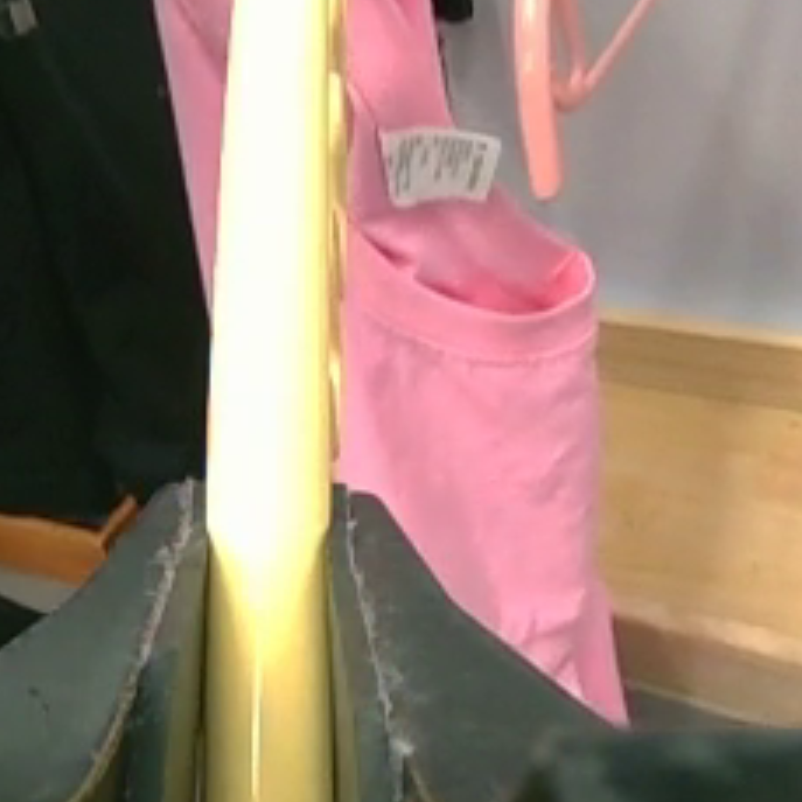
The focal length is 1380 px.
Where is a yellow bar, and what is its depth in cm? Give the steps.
Pixel: (271, 758)
Opposite edges: (208, 457), (330, 459)
Apparent span = sqrt((330 - 208)^2 + (459 - 457)^2) = 122 px
Real span ≈ 1.1 cm
Depth = focal length * real span / apparent span = 1380 * 1.1 / 122 = 12.4 cm
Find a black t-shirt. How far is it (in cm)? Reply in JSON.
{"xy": [12, 169], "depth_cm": 55.2}
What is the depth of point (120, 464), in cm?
60.7
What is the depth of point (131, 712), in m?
0.085
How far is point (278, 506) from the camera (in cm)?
12.5
